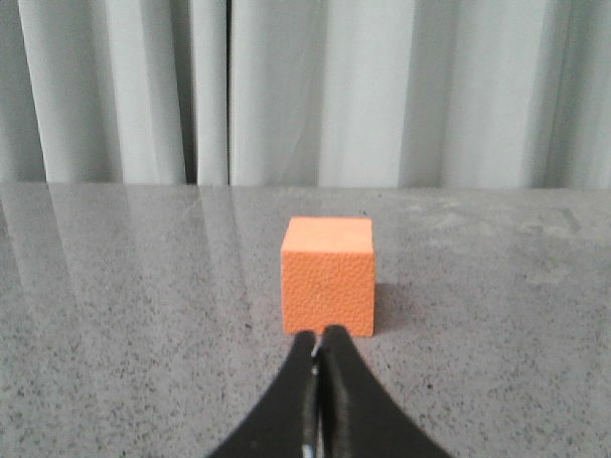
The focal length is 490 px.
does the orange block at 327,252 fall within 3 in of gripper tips no
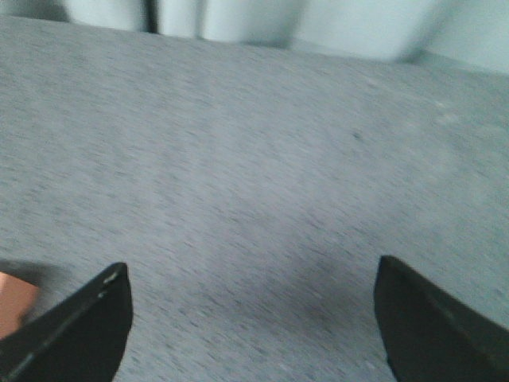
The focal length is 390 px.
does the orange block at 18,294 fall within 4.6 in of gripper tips no
